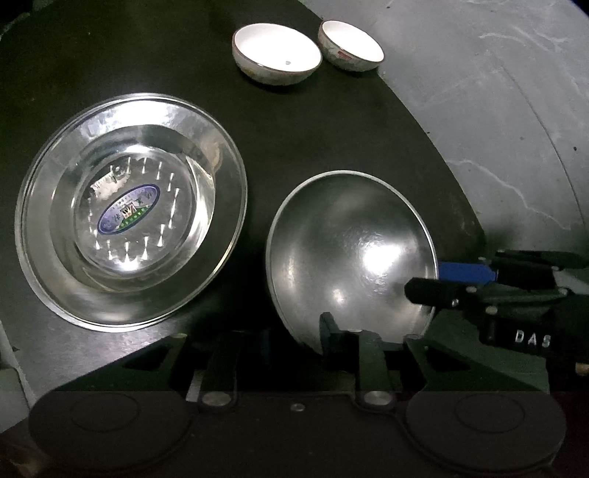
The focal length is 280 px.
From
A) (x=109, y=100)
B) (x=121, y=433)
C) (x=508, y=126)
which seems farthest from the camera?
(x=508, y=126)

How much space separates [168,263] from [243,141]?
114 millimetres

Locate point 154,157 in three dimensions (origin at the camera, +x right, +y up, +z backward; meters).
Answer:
(-0.102, 0.069, -0.167)

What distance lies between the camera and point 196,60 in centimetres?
20.7

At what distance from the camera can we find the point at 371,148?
0.26 m

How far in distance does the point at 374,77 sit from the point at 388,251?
26.0 centimetres

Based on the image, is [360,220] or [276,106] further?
[276,106]

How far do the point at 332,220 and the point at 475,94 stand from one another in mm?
247

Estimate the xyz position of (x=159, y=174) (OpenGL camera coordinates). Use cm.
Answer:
(-9.6, 5.5, -16.7)

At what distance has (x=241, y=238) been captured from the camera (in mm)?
189

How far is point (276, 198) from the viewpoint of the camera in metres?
0.21

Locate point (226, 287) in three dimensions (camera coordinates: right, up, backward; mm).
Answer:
(-47, -22, -178)

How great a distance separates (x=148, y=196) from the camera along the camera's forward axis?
16.2cm

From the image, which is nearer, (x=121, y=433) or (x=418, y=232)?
(x=121, y=433)

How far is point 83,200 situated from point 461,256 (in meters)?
0.36

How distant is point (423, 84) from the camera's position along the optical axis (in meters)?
0.27

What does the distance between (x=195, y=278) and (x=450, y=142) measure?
32.9 centimetres

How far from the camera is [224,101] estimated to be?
0.21m

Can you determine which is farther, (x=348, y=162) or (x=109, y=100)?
(x=348, y=162)

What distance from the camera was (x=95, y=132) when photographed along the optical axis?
0.14 meters

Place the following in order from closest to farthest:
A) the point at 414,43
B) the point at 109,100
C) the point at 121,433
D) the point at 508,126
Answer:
the point at 121,433
the point at 109,100
the point at 508,126
the point at 414,43

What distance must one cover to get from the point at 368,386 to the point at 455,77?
1.115ft

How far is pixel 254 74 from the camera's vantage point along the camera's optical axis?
0.21 m
